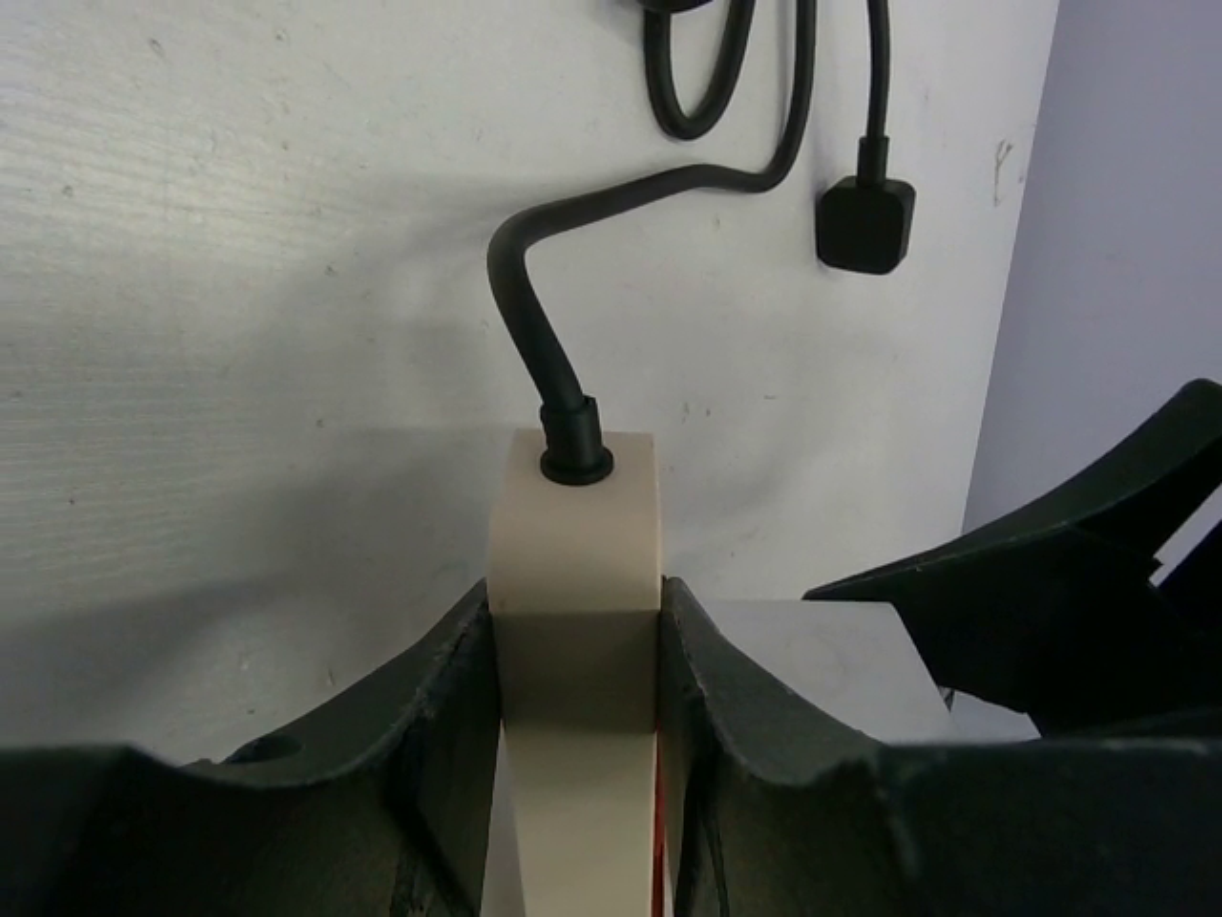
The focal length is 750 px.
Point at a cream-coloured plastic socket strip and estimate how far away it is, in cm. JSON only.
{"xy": [575, 553], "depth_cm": 11.9}
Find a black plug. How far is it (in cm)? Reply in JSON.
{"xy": [863, 214], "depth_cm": 29.8}
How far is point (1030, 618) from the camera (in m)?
0.196
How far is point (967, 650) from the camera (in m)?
0.201
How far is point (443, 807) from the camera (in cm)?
9.1
